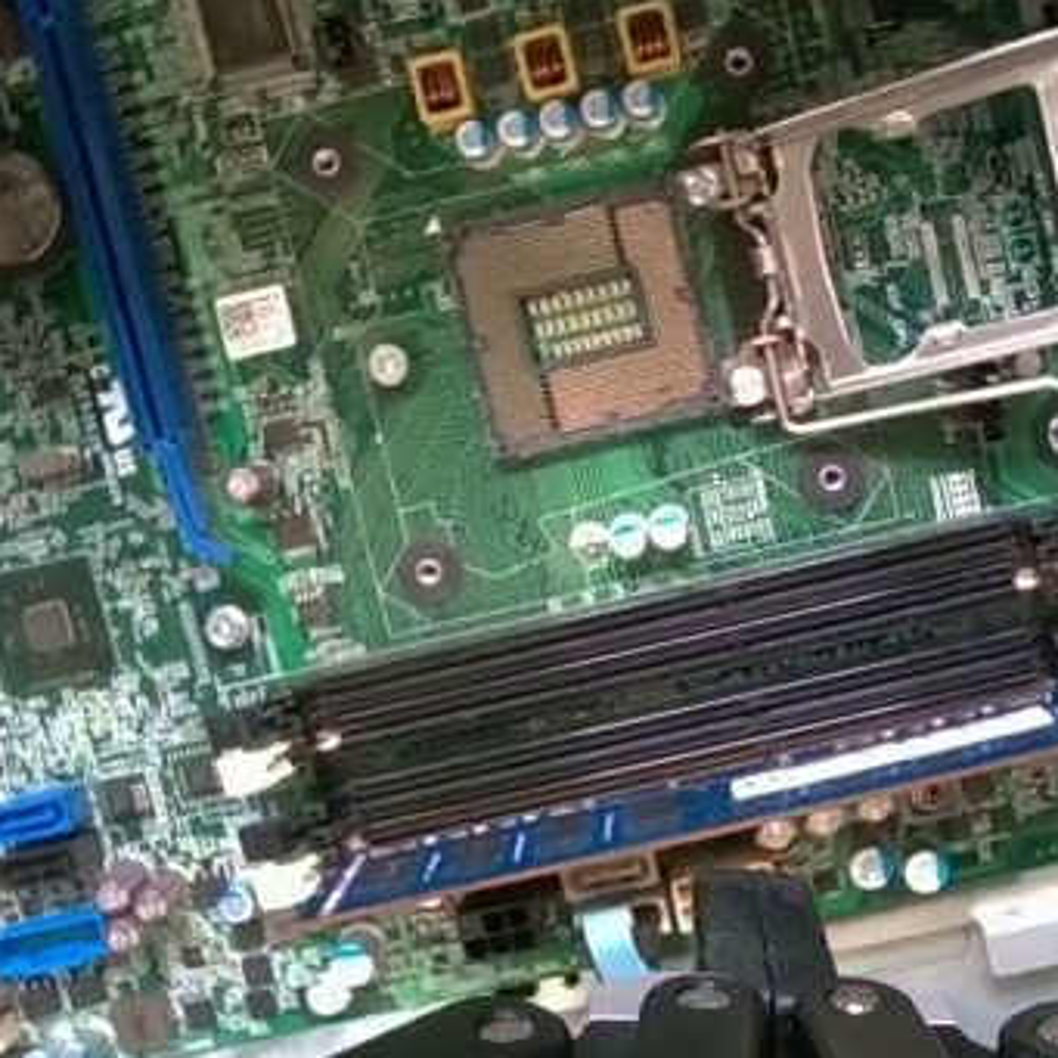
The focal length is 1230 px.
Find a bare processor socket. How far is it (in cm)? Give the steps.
Location: (587, 330)
Opposite edges: (558, 213), (609, 436)
Apparent size = √((609 - 558)² + (436 - 213)²) = 229 px
True size ≈ 4.1 cm
Distance from the camera = focal length · true size / apparent size = 1230 · 4.1 / 229 = 22.0 cm
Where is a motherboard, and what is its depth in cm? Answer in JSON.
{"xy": [389, 439], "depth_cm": 22.3}
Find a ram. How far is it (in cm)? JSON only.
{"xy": [696, 826], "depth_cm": 19.3}
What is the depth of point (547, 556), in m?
0.224
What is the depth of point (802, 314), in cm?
21.2
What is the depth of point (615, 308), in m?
0.219
